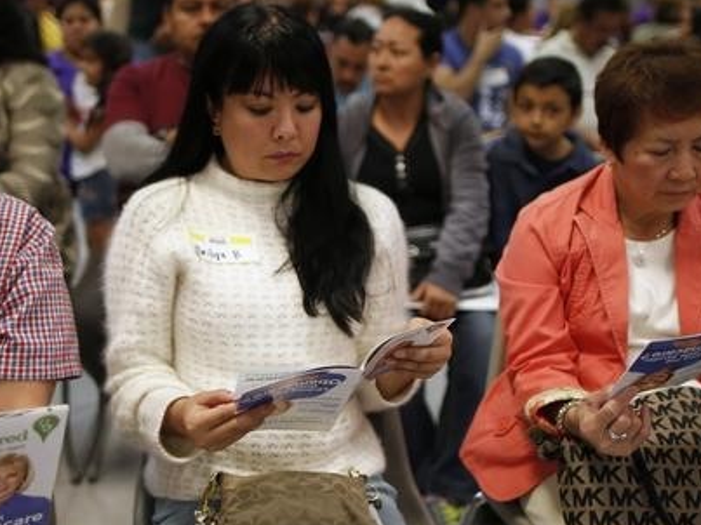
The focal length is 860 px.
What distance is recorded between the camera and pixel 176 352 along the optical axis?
160cm

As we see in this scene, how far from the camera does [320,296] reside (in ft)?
5.22

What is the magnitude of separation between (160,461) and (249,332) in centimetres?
29

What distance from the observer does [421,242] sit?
267 cm

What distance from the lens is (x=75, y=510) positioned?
2.64m

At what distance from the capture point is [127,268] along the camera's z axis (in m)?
1.57

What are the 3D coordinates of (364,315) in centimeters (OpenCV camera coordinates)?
(3, 10, 166)

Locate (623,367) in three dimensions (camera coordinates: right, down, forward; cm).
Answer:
(53, 20, 168)

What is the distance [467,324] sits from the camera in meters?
2.61

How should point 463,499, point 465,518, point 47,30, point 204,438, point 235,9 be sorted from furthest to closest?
point 47,30 → point 463,499 → point 465,518 → point 235,9 → point 204,438

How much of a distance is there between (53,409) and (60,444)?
0.05 metres

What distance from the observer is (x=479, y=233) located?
2635mm

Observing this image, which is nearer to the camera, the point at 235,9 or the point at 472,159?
the point at 235,9

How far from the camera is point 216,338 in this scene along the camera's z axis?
1.56 metres

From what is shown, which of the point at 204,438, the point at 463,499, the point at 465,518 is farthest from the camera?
the point at 463,499

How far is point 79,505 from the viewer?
267cm

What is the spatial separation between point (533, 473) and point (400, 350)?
0.43 metres

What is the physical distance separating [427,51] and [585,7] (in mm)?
2014

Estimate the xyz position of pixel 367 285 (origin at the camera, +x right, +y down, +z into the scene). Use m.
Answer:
(0.03, 0.05, 1.67)

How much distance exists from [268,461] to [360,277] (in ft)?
1.26

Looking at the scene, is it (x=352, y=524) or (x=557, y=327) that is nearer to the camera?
(x=352, y=524)

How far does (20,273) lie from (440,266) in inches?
55.8

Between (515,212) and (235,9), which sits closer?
(235,9)
